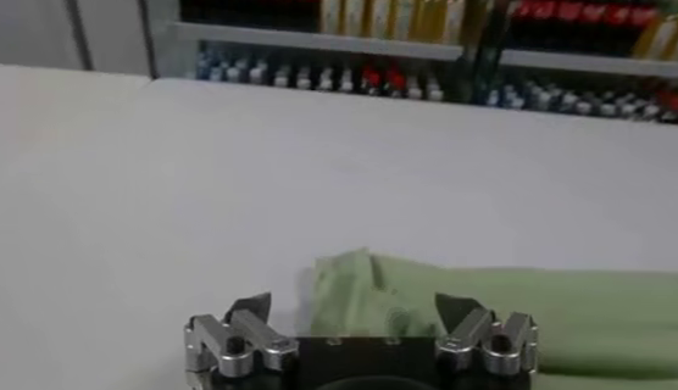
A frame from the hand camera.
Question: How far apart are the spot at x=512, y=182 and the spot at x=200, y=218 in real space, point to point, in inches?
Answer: 12.5 inches

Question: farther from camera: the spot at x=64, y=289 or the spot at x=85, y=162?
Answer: the spot at x=85, y=162

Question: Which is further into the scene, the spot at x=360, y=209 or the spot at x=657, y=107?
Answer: the spot at x=657, y=107

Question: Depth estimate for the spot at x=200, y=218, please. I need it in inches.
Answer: 13.2 inches

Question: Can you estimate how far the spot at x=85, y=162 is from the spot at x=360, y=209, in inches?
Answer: 10.7 inches

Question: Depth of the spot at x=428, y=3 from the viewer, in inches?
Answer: 46.3 inches

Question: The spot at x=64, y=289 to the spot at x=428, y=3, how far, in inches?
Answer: 47.0 inches

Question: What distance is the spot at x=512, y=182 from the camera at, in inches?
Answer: 16.8 inches

